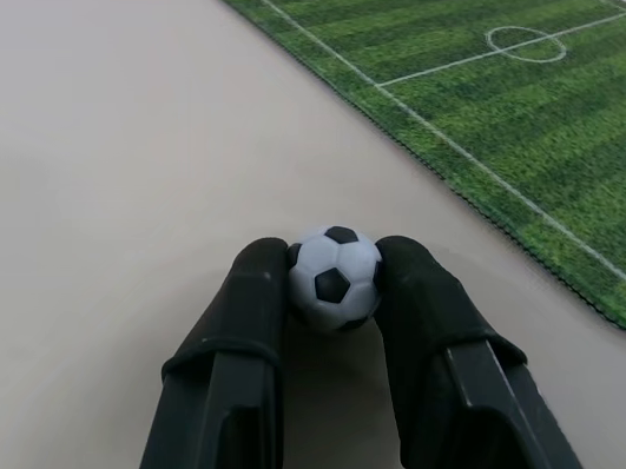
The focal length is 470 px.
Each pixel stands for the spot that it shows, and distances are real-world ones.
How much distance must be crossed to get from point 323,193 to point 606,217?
0.244ft

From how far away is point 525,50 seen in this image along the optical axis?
0.619ft

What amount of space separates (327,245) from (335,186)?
3.9cm

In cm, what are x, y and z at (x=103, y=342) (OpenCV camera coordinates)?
(-4.1, 2.1, 9.0)

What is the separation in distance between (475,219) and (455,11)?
135 mm

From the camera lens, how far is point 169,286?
0.324 ft

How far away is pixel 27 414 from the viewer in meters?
0.079

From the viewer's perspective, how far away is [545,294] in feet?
0.346

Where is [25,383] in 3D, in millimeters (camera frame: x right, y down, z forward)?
(-53, 27, 83)

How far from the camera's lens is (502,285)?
0.347ft

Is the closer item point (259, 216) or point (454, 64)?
point (259, 216)

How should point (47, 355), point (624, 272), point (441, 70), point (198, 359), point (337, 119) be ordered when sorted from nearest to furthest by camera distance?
point (198, 359) → point (47, 355) → point (624, 272) → point (337, 119) → point (441, 70)

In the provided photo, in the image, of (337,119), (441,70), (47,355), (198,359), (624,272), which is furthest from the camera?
(441,70)

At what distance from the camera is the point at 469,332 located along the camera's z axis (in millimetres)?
65

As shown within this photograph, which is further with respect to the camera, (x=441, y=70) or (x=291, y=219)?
(x=441, y=70)

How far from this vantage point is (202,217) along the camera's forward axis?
11.3 cm

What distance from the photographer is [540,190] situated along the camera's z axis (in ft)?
0.422

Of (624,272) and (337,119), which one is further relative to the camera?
(337,119)

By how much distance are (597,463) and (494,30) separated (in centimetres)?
17.7

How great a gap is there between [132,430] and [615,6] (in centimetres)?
27.8

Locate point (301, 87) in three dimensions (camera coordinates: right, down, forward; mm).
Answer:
(-4, -50, 158)

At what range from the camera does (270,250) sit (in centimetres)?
8.5
